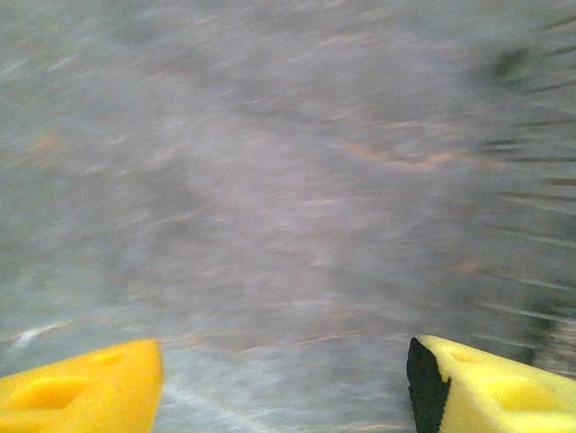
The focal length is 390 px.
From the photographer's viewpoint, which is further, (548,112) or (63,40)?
(548,112)

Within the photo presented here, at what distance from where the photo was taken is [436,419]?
7.9cm

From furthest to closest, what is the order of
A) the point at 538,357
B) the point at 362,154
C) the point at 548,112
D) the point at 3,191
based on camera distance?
the point at 538,357, the point at 548,112, the point at 362,154, the point at 3,191

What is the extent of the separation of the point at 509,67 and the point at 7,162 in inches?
17.26

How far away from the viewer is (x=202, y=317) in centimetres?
31.3

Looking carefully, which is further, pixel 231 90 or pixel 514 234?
pixel 514 234

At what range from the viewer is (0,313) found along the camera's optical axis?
269 millimetres

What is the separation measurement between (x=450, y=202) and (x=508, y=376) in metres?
0.33

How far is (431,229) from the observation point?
370 millimetres

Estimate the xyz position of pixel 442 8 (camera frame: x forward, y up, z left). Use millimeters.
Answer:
(350, 188, -139)

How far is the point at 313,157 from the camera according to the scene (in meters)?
0.33

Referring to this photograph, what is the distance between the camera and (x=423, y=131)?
14.05 inches

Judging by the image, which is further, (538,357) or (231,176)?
(538,357)

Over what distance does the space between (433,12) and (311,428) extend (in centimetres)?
39.2

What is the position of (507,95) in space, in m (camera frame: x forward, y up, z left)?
(0.381, 0.118, -0.214)

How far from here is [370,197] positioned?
0.35 m

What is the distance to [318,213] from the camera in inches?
13.15

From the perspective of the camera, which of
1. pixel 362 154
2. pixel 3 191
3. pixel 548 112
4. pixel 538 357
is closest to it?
pixel 3 191

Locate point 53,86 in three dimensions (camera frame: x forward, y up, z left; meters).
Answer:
(0.264, 0.091, 0.164)

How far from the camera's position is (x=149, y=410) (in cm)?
8.8

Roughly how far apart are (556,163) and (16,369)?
0.52 metres

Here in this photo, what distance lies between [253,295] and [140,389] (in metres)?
0.24

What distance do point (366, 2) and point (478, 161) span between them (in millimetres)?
182
